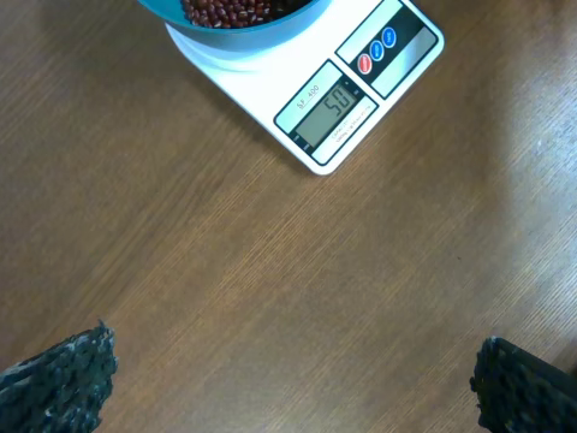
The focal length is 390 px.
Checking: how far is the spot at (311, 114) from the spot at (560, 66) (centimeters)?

21.4 cm

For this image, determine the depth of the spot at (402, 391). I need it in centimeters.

31.0 cm

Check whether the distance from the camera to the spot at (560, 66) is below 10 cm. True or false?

false

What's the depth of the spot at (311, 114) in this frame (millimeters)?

310 mm

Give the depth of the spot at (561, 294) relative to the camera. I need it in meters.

0.305 m

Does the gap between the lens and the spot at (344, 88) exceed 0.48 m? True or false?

false

